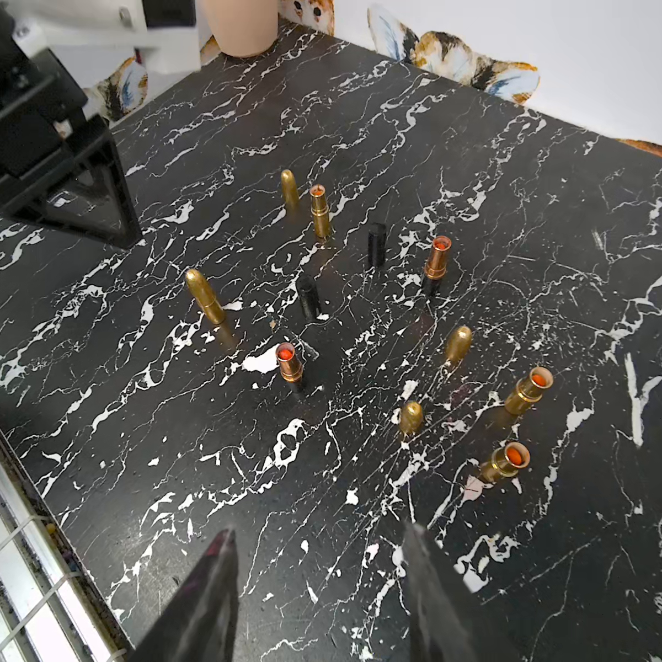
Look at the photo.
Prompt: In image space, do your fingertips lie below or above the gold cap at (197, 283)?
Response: below

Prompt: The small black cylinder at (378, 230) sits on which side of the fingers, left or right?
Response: right

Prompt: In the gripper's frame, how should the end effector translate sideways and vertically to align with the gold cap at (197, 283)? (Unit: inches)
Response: left 5 and down 1

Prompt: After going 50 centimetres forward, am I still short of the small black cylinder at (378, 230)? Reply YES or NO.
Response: NO

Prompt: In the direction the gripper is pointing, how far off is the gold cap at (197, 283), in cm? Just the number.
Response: 27

